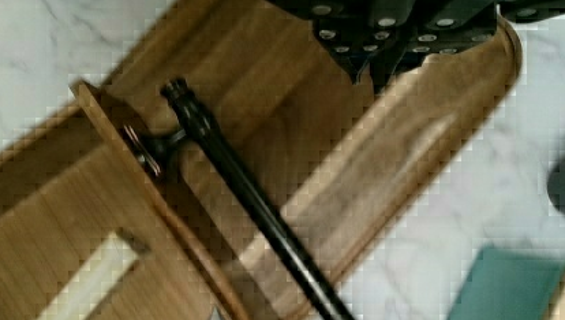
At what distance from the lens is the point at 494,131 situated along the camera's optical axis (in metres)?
0.410

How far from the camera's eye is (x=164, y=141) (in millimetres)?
343

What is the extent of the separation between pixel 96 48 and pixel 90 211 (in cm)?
17.6

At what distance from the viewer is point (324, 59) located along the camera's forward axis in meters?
0.419

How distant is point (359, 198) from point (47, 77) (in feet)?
1.156

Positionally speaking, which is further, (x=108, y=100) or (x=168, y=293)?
(x=168, y=293)

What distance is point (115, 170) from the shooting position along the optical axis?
403 mm

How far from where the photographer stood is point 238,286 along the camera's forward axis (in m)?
0.341

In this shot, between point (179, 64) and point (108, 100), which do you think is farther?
point (179, 64)

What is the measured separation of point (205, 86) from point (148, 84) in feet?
0.192

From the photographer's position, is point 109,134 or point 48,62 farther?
point 48,62

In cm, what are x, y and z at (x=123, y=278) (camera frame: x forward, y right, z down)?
(36.9, -13.8, 10.2)

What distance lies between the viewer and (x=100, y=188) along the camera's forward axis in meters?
0.402

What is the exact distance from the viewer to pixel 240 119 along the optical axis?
1.374 feet

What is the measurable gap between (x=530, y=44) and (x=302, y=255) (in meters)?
0.308

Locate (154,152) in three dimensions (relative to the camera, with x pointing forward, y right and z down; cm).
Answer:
(33.5, -10.1, -0.6)

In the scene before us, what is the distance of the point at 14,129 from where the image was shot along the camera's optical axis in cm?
45.0

